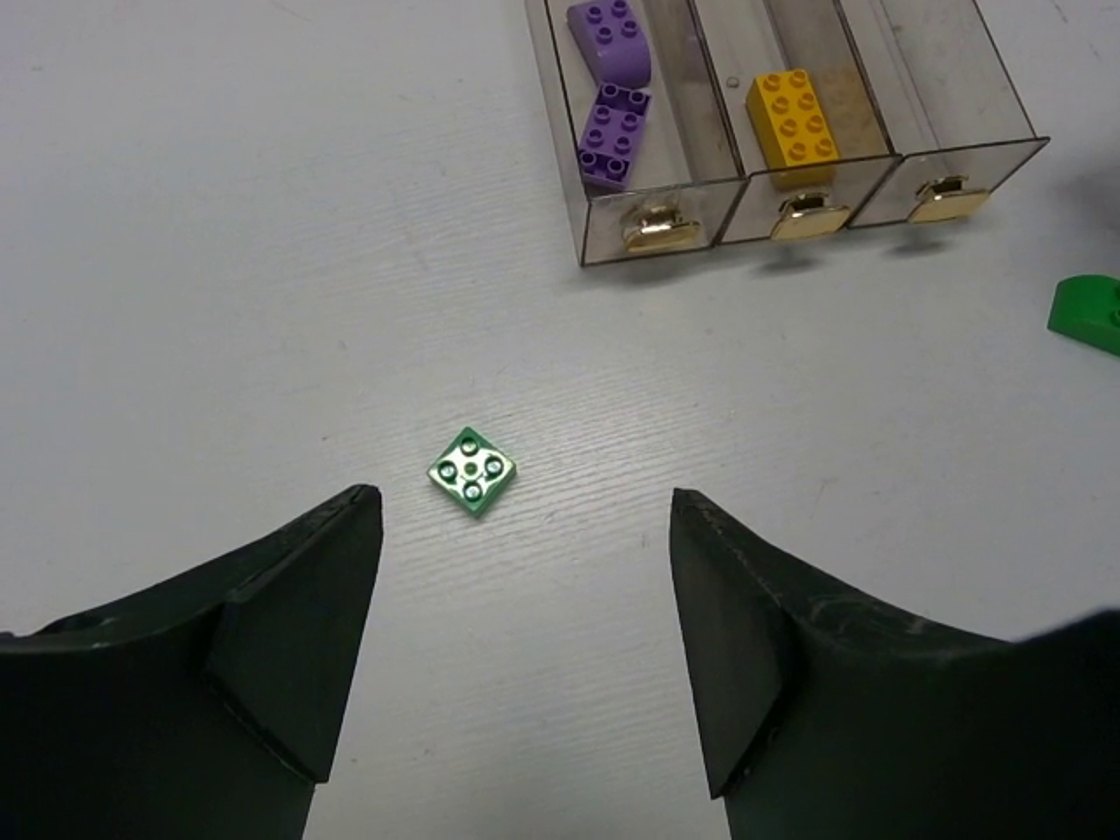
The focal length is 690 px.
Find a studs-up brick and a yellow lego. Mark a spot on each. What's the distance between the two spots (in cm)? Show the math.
Studs-up brick: pixel (604, 27), depth ≈ 40.4 cm
Yellow lego: pixel (788, 118), depth ≈ 39.0 cm
Offset in the image plane ≈ 12.0 cm
Depth offset = 40.4 − 39.0 = 1.4 cm
Straight-line distance = √(offset in the image plane² + depth offset²) = √(12.0² + 1.4²) = 12.1 cm
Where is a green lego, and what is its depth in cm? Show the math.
Position in the image: (473, 471)
Edge pixels: (446, 448), (499, 494)
Apparent span = √((499 − 446)² + (494 − 448)²) = 70 px
Actual span ≈ 3.4 cm
Depth = focal length × actual span / apparent span = 690 × 3.4 / 70 = 33.5 cm
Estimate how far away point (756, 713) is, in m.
0.087
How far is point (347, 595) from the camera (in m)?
0.127
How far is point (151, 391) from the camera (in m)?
0.362
